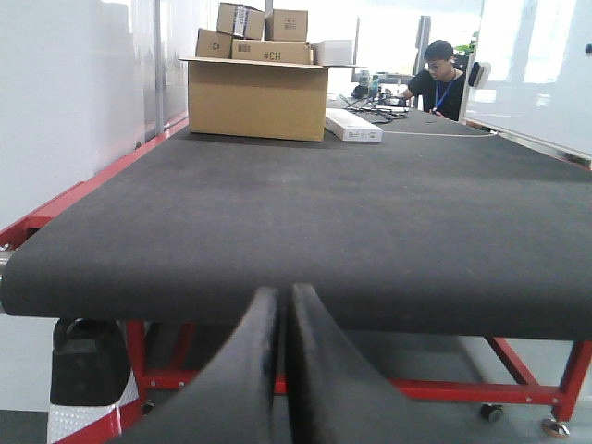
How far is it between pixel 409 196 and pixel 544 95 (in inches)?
45.42

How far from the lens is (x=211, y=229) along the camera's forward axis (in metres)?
0.669

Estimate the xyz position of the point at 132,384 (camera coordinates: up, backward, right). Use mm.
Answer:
(-311, -779, -257)

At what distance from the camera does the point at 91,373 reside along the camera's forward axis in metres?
0.717

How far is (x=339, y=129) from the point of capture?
5.363ft

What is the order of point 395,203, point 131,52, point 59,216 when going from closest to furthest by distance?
point 59,216
point 395,203
point 131,52

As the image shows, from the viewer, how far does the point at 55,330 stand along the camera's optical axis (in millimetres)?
685

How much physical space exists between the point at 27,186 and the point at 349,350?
1.015 meters

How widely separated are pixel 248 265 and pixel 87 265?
0.689 feet

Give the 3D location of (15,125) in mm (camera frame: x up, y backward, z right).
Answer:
(148, -905, -528)

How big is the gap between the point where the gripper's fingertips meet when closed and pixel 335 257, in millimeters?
511

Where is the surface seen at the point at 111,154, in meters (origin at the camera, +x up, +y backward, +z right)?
(0.113, -1.131, -0.426)

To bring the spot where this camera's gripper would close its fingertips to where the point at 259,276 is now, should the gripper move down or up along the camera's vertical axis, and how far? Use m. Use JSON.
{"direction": "down", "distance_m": 0.066}

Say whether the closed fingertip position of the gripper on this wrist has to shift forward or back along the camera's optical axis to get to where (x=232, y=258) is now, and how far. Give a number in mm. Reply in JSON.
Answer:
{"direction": "forward", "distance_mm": 491}

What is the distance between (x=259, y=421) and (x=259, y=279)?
51.7cm

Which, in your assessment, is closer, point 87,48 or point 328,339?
point 328,339

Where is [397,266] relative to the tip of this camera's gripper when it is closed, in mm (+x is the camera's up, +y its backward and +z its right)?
(-58, -488, 150)

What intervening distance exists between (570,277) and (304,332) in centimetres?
68.4

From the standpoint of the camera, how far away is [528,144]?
1.742 metres

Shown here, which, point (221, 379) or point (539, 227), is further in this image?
point (539, 227)

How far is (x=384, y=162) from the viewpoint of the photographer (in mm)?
951

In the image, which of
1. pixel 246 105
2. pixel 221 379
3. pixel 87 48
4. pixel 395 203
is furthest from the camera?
pixel 246 105

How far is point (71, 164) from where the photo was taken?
1008 millimetres

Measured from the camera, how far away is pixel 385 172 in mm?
933

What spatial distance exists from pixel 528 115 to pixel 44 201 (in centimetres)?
166.9

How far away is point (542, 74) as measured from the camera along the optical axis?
1.680 m
